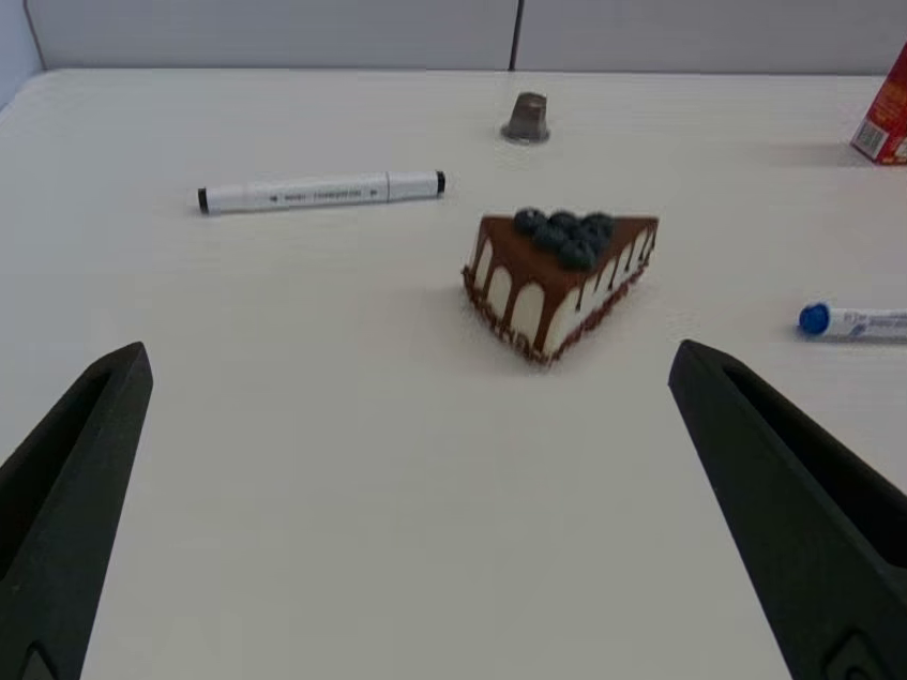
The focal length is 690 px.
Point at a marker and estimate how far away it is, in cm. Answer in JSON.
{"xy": [393, 185], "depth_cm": 42.8}
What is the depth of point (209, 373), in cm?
32.2
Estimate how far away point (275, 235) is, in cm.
40.6
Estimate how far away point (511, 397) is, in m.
0.311
